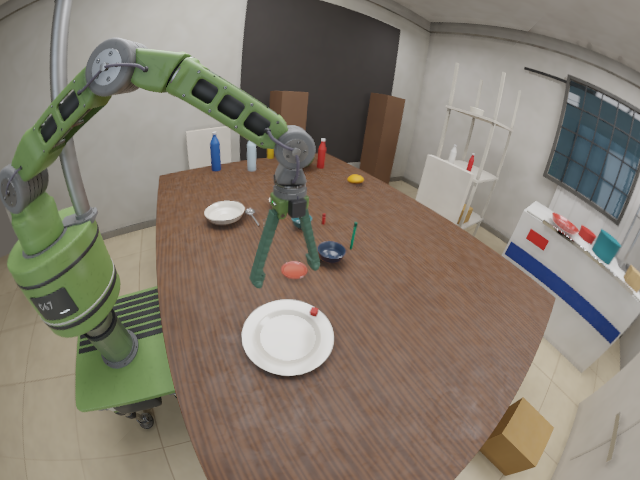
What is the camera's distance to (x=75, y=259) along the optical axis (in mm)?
398

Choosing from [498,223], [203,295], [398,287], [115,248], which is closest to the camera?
[203,295]

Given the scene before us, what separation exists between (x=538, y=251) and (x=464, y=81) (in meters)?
2.73

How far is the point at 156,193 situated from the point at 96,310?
216.3 centimetres

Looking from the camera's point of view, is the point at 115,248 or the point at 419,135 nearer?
the point at 115,248

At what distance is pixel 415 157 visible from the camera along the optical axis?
3913mm

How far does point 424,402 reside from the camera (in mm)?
506

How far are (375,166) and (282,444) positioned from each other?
126.48 inches

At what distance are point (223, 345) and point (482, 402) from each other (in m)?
0.76

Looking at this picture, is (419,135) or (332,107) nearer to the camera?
(332,107)

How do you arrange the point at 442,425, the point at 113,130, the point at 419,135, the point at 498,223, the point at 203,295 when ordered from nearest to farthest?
the point at 442,425
the point at 203,295
the point at 113,130
the point at 498,223
the point at 419,135

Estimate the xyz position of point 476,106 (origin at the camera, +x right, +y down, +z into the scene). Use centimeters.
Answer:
(184.4, -157.3, 218.6)

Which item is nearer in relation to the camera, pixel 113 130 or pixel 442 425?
pixel 442 425

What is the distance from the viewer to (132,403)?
1.953 ft

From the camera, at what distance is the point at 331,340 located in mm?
645

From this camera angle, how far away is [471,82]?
257.5 centimetres

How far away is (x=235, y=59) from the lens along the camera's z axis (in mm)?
1888

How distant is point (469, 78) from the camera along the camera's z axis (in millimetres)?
2573

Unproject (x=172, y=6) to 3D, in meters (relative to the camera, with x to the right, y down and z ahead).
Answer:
(-1.354, -2.143, 1.216)

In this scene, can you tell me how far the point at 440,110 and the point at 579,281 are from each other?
3.15 meters

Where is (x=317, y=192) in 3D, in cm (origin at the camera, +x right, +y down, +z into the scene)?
(-1.5, -29.4, 150.0)

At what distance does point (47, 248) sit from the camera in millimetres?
343

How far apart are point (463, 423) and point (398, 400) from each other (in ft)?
0.67
